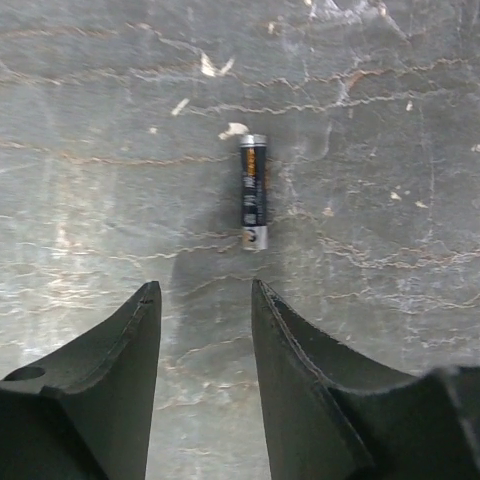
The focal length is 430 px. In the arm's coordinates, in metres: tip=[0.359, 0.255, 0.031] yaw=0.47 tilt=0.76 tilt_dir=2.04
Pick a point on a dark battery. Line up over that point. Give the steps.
Dark battery: pixel (253, 192)
Where the gripper would land: (206, 278)
Gap right in the image ~ 0.017 m
Gap up in the image ~ 0.033 m
Image right, in the arm's axes = (cos(yaw), sin(yaw)) = (cos(0.47), sin(0.47)) = (0.892, 0.453)
Image up, in the arm's axes = (-sin(yaw), cos(yaw)) = (-0.453, 0.892)
Move = gap right * image right + gap up * image up = 0.017 * (0.892, 0.453) + 0.033 * (-0.453, 0.892) = (0.000, 0.037) m
Target = tip + move = (0.359, 0.255) + (0.000, 0.037) = (0.359, 0.292) m
Distance to move = sqrt(0.000**2 + 0.037**2) = 0.037 m
Lined up to begin with (within 0.02 m)? 0.037 >= 0.02, so no
